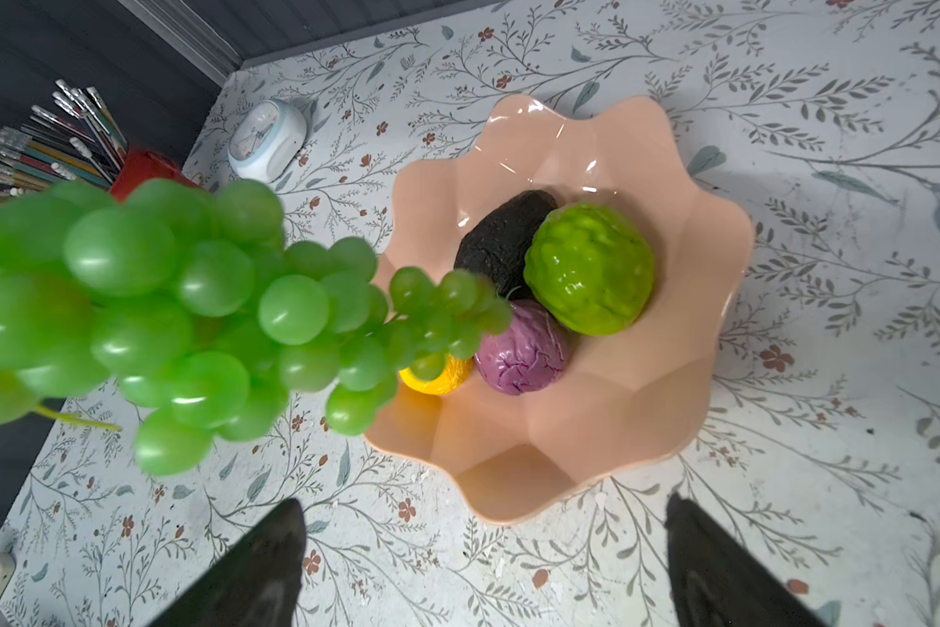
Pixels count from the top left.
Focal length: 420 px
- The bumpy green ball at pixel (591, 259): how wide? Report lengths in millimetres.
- Somewhere near 72 mm.
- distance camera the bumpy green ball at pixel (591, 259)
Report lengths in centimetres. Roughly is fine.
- Depth: 22 cm.
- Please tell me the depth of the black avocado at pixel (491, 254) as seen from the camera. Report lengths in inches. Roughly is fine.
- The camera is 11 in from the black avocado at pixel (491, 254).
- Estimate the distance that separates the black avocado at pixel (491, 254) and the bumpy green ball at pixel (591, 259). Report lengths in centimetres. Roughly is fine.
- About 8 cm, straight-line.
